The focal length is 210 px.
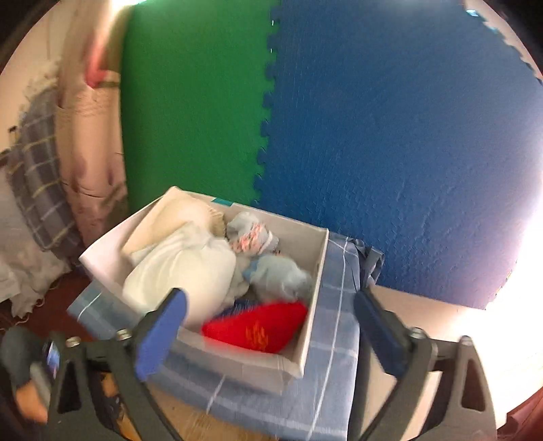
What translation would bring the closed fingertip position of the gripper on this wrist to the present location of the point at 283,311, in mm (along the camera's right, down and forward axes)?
(15, 58, 102)

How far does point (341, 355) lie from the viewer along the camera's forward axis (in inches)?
10.00

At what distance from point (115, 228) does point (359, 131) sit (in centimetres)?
50.8

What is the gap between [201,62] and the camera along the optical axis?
1.316 ft

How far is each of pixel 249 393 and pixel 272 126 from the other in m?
0.528

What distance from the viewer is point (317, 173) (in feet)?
1.619

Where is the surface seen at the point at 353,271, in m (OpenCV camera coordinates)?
(0.175, 0.085, 0.408)

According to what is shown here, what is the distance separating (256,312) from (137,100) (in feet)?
2.474

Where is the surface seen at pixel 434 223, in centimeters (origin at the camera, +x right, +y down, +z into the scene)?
(44.4, -1.8, 43.5)

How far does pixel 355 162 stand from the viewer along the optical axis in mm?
448

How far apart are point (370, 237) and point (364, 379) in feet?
1.219

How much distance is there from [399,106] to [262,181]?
399 millimetres

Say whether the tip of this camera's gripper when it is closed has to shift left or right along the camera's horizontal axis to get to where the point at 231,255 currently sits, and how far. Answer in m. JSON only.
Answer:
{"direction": "left", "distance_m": 0.055}

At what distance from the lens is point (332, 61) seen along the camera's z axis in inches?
12.81

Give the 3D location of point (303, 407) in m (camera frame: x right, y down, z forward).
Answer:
(0.041, 0.219, 0.187)

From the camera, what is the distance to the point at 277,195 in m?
0.558

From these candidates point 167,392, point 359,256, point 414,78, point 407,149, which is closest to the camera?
point 167,392

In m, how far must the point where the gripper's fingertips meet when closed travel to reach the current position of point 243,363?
0.098

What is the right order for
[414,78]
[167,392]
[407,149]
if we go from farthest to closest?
[407,149] > [414,78] > [167,392]

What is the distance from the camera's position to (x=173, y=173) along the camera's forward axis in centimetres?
62.0

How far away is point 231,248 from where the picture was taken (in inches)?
11.94

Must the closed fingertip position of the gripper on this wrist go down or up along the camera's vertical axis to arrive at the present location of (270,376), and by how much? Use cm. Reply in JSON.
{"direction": "down", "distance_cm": 11.2}

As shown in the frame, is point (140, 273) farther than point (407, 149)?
No

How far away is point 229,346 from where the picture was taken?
0.638ft

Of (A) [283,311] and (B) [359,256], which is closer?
(A) [283,311]

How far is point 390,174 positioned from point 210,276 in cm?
44.6

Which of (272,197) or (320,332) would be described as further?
(272,197)
